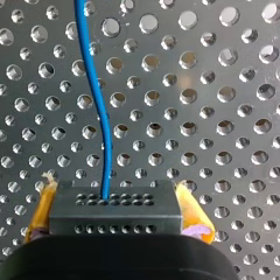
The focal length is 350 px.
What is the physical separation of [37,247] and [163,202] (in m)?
0.044

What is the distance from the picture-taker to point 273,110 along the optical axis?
202 mm

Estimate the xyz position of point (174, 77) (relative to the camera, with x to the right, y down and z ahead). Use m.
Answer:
(0.019, -0.035, 0.200)

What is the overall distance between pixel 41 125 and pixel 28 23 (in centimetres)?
6.0

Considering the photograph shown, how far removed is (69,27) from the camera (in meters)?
0.189

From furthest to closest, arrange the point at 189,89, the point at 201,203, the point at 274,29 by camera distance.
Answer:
1. the point at 201,203
2. the point at 189,89
3. the point at 274,29

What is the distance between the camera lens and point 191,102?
0.204 metres

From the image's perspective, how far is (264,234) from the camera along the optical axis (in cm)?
23.9

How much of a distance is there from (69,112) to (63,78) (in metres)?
0.021

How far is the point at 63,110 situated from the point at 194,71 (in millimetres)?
79

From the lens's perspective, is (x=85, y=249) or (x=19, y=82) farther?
(x=19, y=82)

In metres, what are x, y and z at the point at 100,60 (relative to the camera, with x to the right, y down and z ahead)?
(-0.022, -0.045, 0.196)

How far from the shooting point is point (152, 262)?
8.0 centimetres

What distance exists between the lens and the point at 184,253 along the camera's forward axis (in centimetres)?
8.3

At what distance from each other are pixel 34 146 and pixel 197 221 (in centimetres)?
13.6

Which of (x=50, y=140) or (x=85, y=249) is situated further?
(x=50, y=140)

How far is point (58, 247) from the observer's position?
8.3cm

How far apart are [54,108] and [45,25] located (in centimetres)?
4.9

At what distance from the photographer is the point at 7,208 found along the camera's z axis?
24.8 centimetres

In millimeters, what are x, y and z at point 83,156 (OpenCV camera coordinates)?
(-37, 11, 224)

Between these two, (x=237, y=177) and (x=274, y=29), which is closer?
(x=274, y=29)

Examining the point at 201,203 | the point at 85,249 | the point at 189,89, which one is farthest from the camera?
the point at 201,203

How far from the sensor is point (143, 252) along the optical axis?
0.083 m
